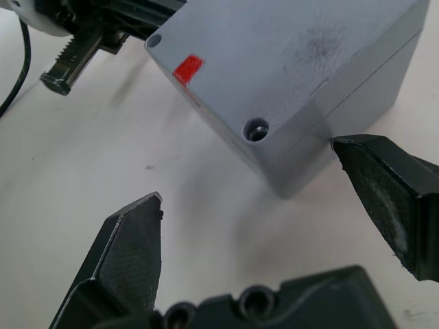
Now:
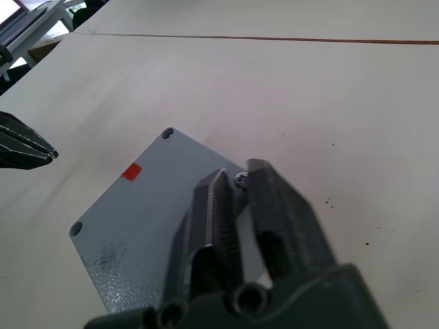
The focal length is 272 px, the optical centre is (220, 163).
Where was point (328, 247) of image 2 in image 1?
on the gripper
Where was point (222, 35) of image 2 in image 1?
out of view
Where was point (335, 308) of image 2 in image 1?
on the gripper
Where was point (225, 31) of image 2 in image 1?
out of view
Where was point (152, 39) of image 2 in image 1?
out of view
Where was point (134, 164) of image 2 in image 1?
moved
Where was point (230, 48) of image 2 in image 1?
out of view
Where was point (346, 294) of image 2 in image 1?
on the gripper
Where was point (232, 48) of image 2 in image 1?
out of view
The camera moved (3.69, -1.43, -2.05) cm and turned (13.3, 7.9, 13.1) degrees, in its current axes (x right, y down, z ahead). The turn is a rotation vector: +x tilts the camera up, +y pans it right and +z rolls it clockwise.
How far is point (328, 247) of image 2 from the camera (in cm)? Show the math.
In image 1: it moves with the camera, so can't triangulate
Estimated depth ≈ 6.7 cm
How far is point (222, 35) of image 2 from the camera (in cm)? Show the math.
In image 1: out of view, so can't triangulate
Estimated depth ≈ 28.4 cm
